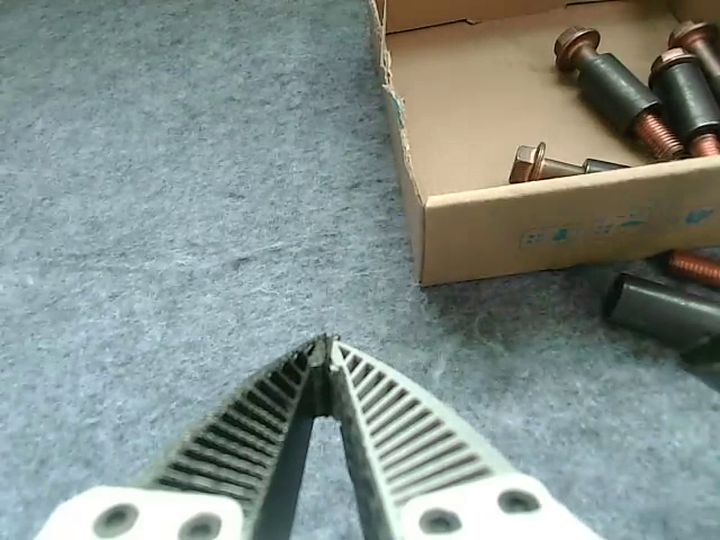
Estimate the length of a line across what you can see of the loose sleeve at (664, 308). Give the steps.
Actual size ≈ 1.7 cm
Edge pixels: (655, 338), (671, 288)
Apparent size = √((671 − 655)² + (338 − 288)²) = 52 px
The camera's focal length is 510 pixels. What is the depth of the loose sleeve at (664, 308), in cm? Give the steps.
Distance = focal length × actual size ÷ apparent size = 510 × 1.7 ÷ 52 = 16.7 cm
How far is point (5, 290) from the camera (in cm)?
21.2
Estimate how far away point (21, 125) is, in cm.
26.2
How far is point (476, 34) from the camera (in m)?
0.255
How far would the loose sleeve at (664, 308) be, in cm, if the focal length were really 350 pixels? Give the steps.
Distance = focal length × actual size ÷ apparent size = 350 × 1.7 ÷ 52 = 11.4 cm
